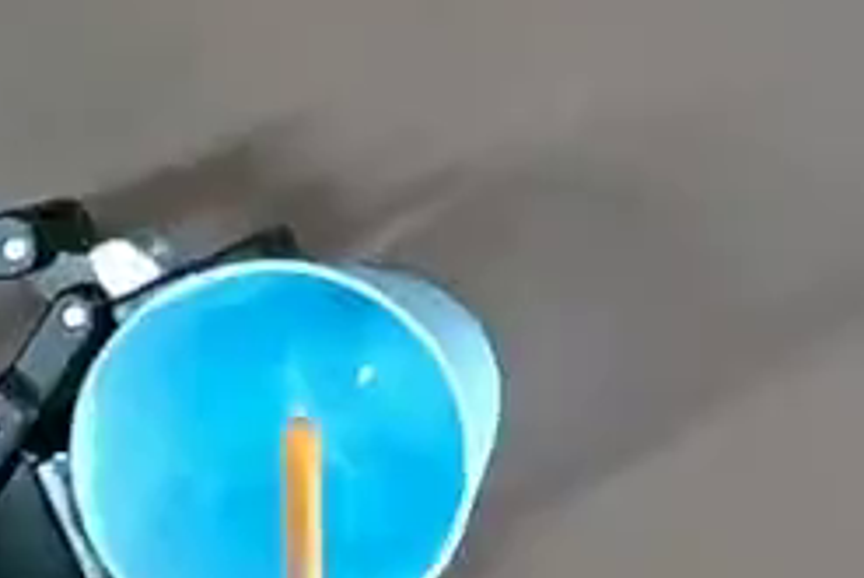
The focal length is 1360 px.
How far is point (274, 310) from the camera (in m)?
0.258
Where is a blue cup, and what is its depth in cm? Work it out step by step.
Position in the image: (190, 397)
Edge pixels: (71, 457), (487, 457)
Size in the image = 487 - 71 = 416 px
Physical size ≈ 8.0 cm
Distance from the camera = focal length * physical size / size in the image = 1360 * 8.0 / 416 = 26.2 cm
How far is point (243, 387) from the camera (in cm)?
26.6
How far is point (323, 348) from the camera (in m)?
0.262
